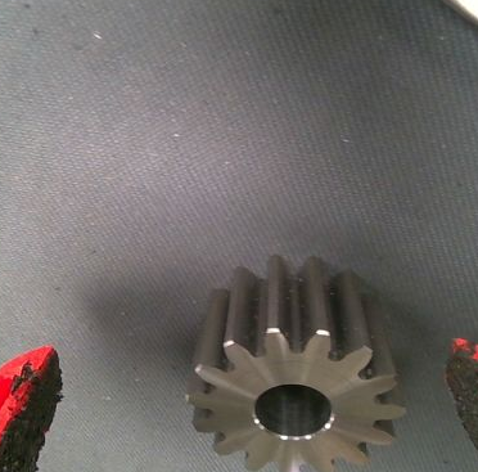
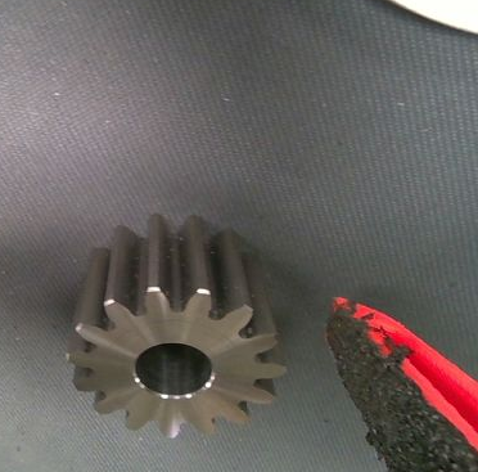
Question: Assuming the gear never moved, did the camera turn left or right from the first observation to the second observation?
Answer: Right.

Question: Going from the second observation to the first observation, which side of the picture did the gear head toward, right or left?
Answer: Right.

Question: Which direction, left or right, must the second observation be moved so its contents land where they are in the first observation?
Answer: Right.

